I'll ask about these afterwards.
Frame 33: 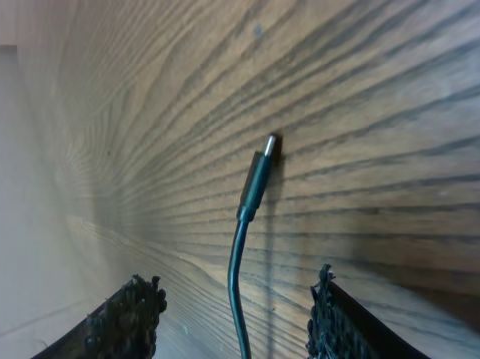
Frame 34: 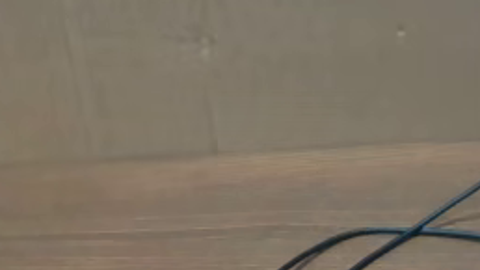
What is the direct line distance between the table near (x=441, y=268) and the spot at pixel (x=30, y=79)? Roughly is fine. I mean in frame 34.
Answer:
19in
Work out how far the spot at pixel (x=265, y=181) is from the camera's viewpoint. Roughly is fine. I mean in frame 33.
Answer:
5in
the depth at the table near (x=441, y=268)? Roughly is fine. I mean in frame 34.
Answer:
17in
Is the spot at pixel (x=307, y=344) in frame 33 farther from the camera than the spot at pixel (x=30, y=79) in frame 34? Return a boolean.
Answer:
false
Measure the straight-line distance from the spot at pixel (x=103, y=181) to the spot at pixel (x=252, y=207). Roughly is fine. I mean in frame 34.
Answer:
7in
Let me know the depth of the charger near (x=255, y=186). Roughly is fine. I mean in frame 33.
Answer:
5in
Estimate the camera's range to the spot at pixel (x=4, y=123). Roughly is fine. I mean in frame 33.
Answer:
29in
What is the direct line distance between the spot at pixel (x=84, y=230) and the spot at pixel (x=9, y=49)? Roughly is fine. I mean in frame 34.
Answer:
10in
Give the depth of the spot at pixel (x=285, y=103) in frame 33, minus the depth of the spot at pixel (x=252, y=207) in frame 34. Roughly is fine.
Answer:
-17in
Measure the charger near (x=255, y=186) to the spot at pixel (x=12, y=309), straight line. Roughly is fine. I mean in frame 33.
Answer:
33in
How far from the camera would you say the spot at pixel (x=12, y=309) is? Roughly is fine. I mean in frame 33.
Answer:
28in
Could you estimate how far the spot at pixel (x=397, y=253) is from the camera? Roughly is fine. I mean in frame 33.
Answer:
4in
